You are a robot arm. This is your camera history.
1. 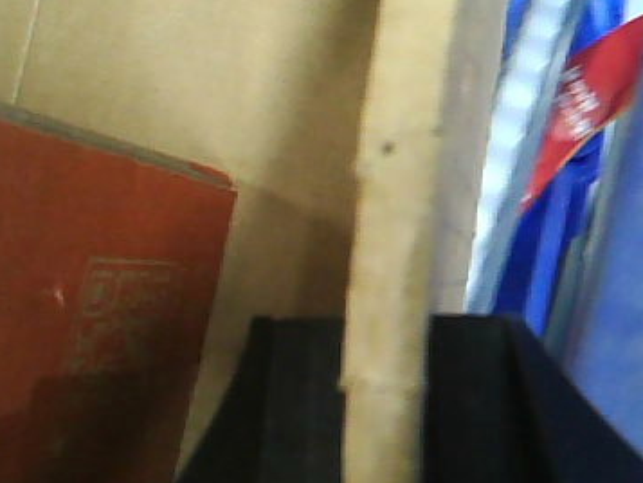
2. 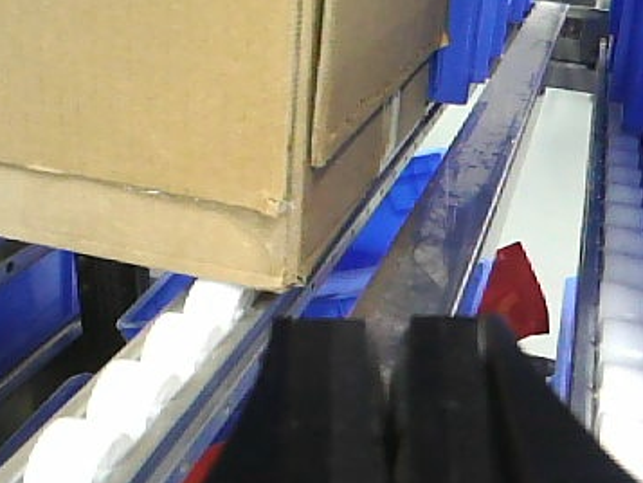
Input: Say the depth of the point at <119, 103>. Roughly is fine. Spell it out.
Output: Three hundred fifty-five millimetres
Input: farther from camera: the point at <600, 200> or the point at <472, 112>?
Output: The point at <472, 112>
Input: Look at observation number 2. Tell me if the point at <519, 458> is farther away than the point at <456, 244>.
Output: No
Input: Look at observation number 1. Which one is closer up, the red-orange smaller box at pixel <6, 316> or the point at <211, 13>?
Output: The red-orange smaller box at pixel <6, 316>
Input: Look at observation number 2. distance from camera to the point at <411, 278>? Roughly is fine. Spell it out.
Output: Four hundred two millimetres
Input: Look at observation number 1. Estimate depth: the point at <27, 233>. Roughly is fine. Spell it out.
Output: One hundred seventy-five millimetres
